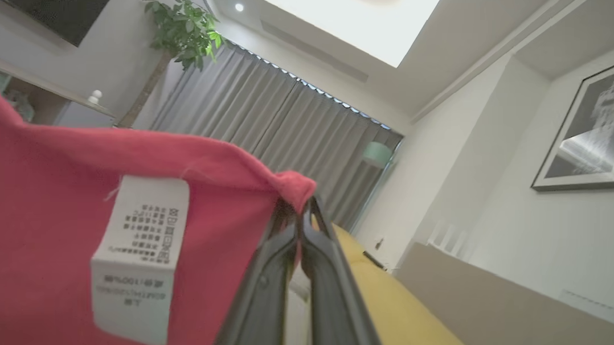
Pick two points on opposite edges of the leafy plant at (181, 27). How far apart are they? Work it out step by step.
Actual span: about 59.4 cm
Edges: (165, 51), (197, 5)
Span in pixels = sqrt((197 - 165)^2 + (51 - 5)^2) = 56 px
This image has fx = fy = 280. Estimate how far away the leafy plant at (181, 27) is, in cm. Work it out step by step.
Depth = focal length * actual span / span in pixels = 280 * 59.4 / 56 = 297.0 cm
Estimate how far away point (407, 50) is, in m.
2.465
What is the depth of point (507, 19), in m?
1.694
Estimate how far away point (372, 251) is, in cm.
212.0
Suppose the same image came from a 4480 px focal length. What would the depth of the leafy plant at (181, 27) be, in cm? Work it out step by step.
Depth = focal length * actual span / span in pixels = 4480 * 59.4 / 56 = 4752.0 cm
